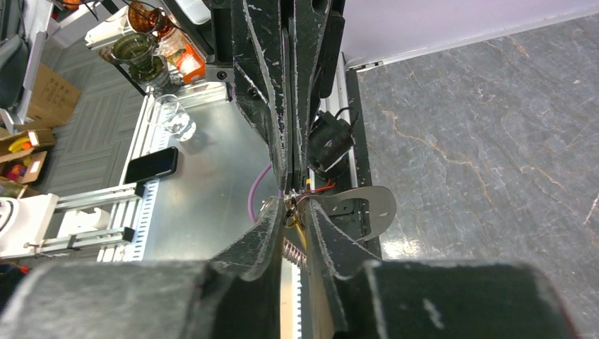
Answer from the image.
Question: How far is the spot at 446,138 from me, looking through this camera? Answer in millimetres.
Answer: Depth: 561 millimetres.

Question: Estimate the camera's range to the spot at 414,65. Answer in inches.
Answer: I'd say 25.9 inches.

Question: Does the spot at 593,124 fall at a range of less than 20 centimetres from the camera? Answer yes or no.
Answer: no

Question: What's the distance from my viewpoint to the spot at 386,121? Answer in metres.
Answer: Looks like 0.617 metres.

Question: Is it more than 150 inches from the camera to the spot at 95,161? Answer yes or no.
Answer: no

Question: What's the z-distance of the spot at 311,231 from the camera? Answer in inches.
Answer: About 4.1 inches from the camera.

